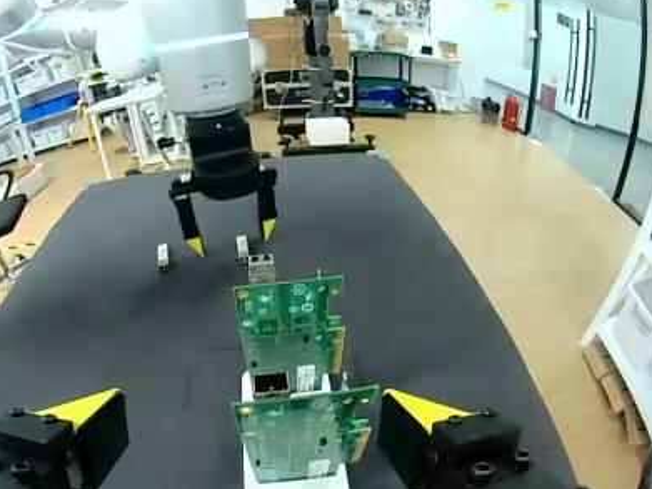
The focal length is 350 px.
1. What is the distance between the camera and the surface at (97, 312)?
approximately 35.8 cm
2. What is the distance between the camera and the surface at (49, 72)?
approximately 264.5 cm
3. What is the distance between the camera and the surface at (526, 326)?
approximately 135.2 cm
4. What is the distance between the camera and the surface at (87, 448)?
approximately 6.1 cm
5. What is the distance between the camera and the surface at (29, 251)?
approximately 168.1 cm
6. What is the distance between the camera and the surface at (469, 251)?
approximately 177.9 cm
